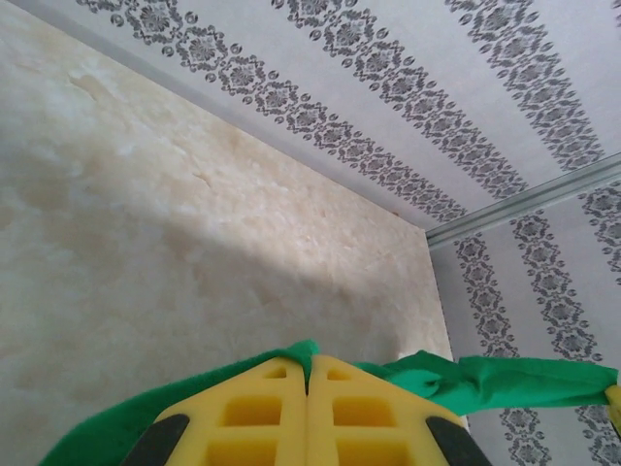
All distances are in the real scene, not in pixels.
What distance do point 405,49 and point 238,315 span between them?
38.8 cm

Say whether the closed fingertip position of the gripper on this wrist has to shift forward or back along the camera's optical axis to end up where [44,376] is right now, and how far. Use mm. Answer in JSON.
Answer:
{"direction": "forward", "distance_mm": 198}

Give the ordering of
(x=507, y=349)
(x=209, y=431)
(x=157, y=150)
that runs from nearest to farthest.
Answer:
(x=209, y=431), (x=157, y=150), (x=507, y=349)

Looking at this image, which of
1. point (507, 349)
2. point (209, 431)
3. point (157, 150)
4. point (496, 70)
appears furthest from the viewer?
point (507, 349)

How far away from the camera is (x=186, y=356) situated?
380 millimetres

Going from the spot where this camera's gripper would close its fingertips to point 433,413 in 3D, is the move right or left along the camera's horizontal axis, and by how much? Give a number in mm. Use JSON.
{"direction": "right", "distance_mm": 21}

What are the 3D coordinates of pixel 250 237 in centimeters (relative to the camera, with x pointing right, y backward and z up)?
(-7.0, -50.1, -0.1)

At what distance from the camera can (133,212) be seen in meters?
0.395

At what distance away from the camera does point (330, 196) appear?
67.1cm

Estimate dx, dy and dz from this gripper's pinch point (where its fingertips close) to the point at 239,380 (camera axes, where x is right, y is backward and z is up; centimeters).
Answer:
(-1.4, 1.7, 0.5)

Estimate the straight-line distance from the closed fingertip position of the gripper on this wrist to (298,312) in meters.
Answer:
0.425

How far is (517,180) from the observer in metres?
0.767

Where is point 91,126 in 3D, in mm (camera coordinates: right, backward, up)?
(-222, -396, 114)

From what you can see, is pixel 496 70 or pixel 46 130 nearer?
pixel 46 130

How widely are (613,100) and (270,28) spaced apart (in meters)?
0.540

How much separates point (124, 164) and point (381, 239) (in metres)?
0.491

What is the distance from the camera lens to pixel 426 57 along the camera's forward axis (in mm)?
493

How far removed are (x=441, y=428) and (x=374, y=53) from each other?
501 millimetres

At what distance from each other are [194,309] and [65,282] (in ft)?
0.411

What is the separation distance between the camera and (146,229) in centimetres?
39.8

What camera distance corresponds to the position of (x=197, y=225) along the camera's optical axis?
0.447 meters

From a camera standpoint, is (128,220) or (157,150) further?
(157,150)

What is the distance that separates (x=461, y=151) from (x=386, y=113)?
185 millimetres

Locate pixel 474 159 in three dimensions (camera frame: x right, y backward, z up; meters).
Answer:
(0.314, -0.698, 0.141)

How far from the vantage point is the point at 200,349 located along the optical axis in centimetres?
39.3

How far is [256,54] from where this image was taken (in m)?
0.470

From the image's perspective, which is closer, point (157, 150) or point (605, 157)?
point (157, 150)
